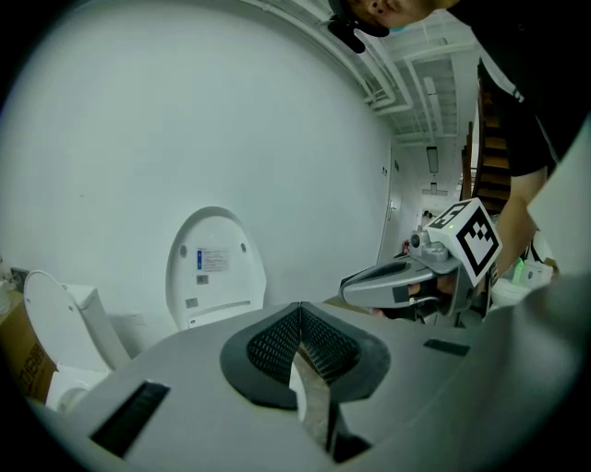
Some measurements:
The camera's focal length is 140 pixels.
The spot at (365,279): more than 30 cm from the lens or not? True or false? false
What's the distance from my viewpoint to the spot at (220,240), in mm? 583 mm from the camera.
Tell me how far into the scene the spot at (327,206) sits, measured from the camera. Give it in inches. Approximately 42.2 in.
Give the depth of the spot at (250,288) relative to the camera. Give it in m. The camera is 0.654 m from the spot at (250,288).
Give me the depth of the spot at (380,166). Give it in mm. Approximately 1605 mm.
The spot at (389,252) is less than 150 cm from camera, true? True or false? false
